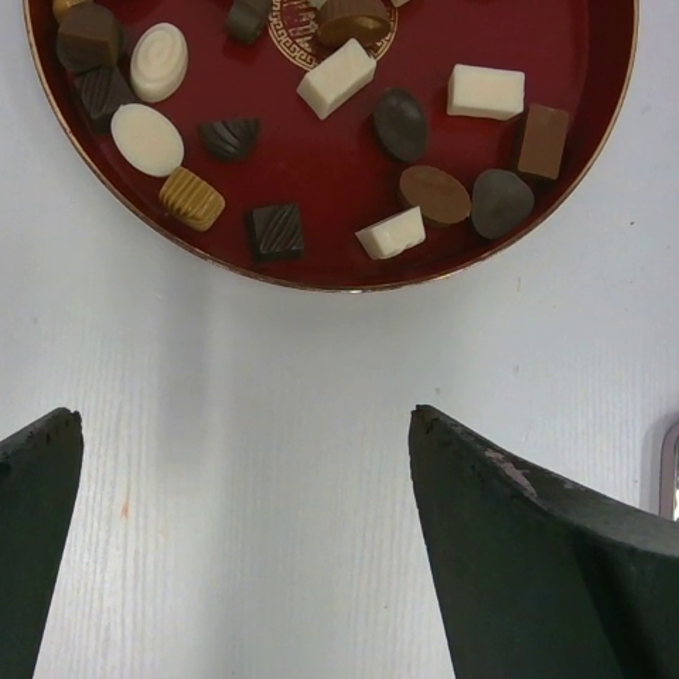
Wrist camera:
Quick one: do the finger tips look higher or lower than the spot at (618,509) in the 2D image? higher
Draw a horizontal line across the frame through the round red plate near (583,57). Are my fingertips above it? no
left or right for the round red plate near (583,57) right
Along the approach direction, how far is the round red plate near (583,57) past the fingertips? about 23.8 centimetres
